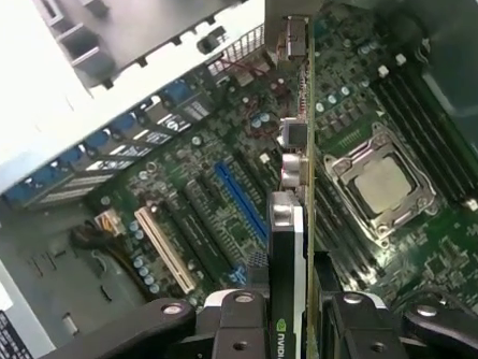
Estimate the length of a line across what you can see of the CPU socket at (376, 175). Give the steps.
Actual size ~ 8.2 cm
Edge pixels: (357, 146), (406, 221)
Size in pixels = sqrt((406 - 357)**2 + (221 - 146)**2) = 90 px
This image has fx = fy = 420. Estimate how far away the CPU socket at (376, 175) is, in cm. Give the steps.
Distance from the camera = focal length * actual size / size in pixels = 420 * 8.2 / 90 = 38.3 cm
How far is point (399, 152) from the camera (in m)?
0.395
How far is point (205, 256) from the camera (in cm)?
38.8
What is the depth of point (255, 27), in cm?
25.2
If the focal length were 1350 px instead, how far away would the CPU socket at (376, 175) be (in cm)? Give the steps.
Distance from the camera = focal length * actual size / size in pixels = 1350 * 8.2 / 90 = 123.0 cm
